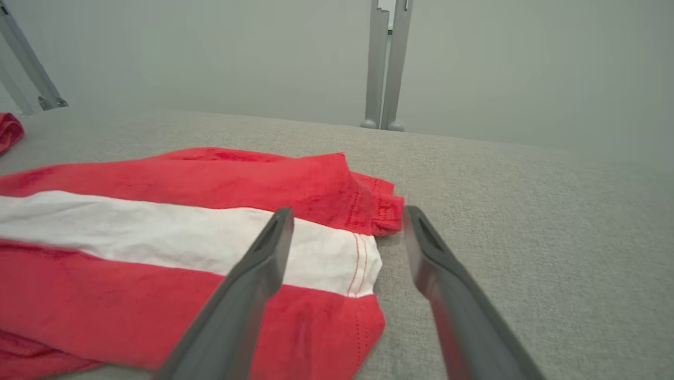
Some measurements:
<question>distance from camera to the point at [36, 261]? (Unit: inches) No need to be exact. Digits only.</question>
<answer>6</answer>
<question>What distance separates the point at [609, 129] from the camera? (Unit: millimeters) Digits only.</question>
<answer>544</answer>
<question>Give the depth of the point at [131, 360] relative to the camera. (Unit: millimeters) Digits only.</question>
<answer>128</answer>
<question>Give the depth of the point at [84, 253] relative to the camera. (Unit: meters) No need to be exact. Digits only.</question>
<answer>0.16</answer>
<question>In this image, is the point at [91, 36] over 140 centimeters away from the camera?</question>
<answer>no</answer>
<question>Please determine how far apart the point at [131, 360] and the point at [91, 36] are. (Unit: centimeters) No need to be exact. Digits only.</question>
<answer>91</answer>
